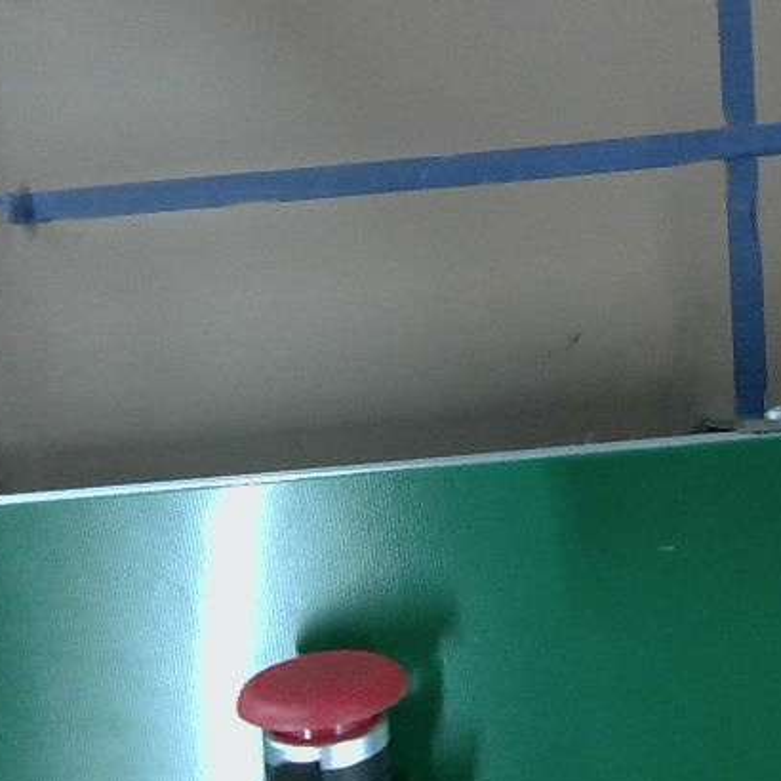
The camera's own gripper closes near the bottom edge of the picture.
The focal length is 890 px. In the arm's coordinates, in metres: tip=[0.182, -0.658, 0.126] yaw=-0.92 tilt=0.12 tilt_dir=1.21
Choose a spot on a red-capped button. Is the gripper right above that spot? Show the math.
Red-capped button: at (332, 694)
Going straight down, the gripper lands at: (589, 693)
Gap right in the picture ≈ -0.061 m
Gap up in the picture ≈ 0.005 m
Picture right, in the arm's axes = (cos(yaw), sin(yaw)) = (cos(-0.92), sin(-0.92)) = (0.606, -0.796)
Picture up, in the arm's axes = (-sin(yaw), cos(yaw)) = (0.796, 0.606)
Move = gap right · picture right + gap up · picture up = -0.061 · (0.606, -0.796) + 0.005 · (0.796, 0.606) = (-0.033, 0.052) m
Goal = tip + move = (0.182, -0.658) + (-0.033, 0.052) = (0.149, -0.606) m
Distance to move = √((-0.033)² + 0.052²) = 0.062 m
Lined up (within 0.02 m)? 0.062 ≥ 0.02, so no
